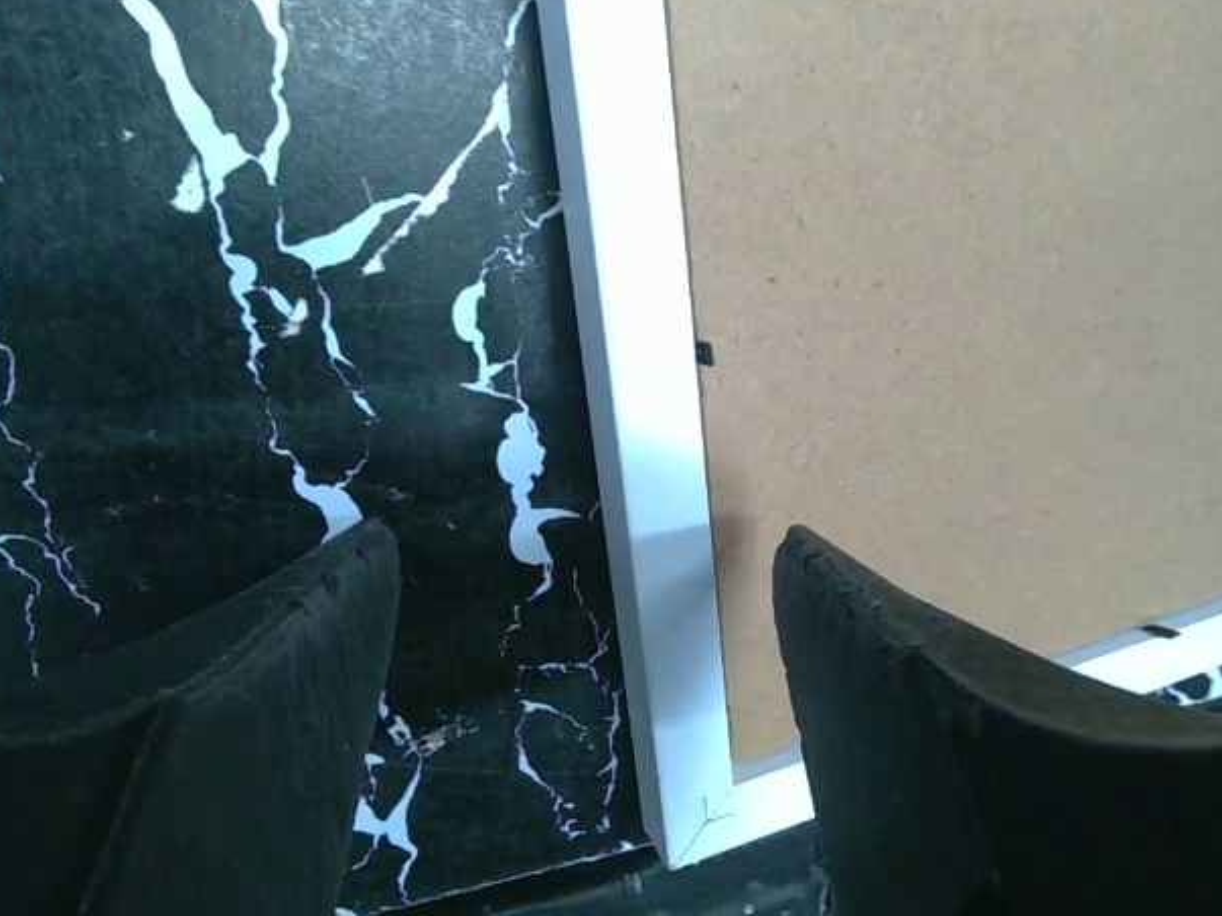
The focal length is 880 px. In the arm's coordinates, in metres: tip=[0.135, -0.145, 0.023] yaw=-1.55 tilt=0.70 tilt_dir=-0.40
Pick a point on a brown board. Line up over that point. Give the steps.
Brown board: at (1081, 165)
Where the gripper would land: (561, 519)
Gap right in the image ≈ 0.101 m
Gap up in the image ≈ 0.064 m
Image right, in the arm's axes = (cos(yaw), sin(yaw)) = (cos(-1.55), sin(-1.55)) = (0.021, -1.000)
Image up, in the arm's axes = (-sin(yaw), cos(yaw)) = (1.000, 0.021)
Move = gap right × image right + gap up × image up = 0.101 × (0.021, -1.000) + 0.064 × (1.000, 0.021) = (0.066, -0.100) m
New position = tip + move = (0.135, -0.145) + (0.066, -0.100) = (0.201, -0.245) m
Length of the move = √(0.066² + (-0.100)²) = 0.120 m
Lined up before moving (within 0.02 m)? 0.120 ≥ 0.02, so no
